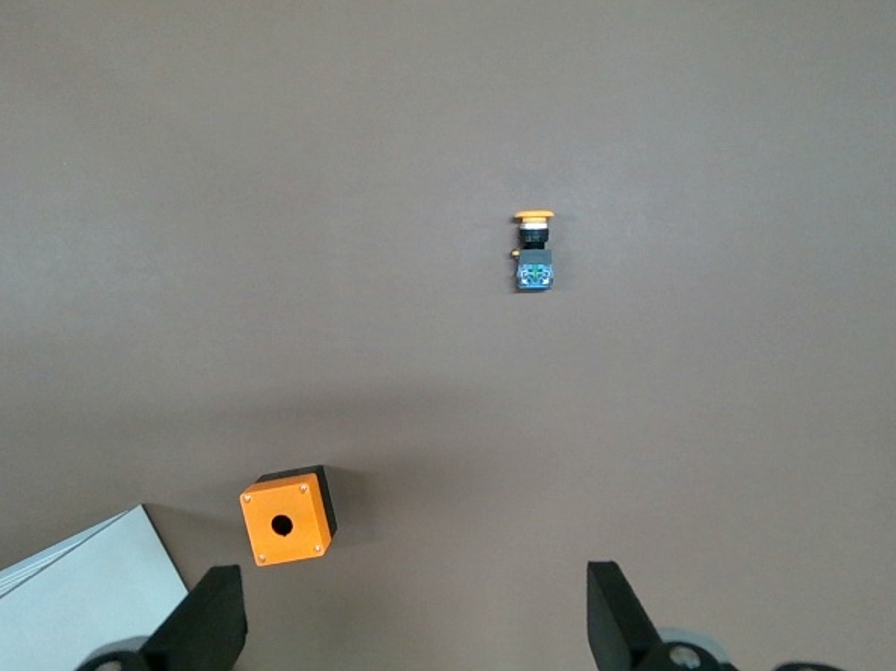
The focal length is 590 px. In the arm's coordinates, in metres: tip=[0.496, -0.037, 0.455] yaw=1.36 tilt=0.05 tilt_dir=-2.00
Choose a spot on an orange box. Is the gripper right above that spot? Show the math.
Orange box: pixel (287, 508)
Spot straight below the gripper: (462, 371)
Error right in the picture: about -0.173 m
Error up in the picture: about -0.126 m
Picture right, in the arm's axes = (cos(yaw), sin(yaw)) = (cos(1.36), sin(1.36)) = (0.209, 0.978)
Picture up, in the arm's axes = (-sin(yaw), cos(yaw)) = (-0.978, 0.209)
Move = error right * picture right + error up * picture up = -0.173 * (0.209, 0.978) + (-0.126) * (-0.978, 0.209) = (0.087, -0.196) m
New position = tip + move = (0.496, -0.037) + (0.087, -0.196) = (0.583, -0.233) m
Distance to move = sqrt(0.087^2 + (-0.196)^2) = 0.214 m
Lined up (within 0.02 m)? 0.214 >= 0.02, so no
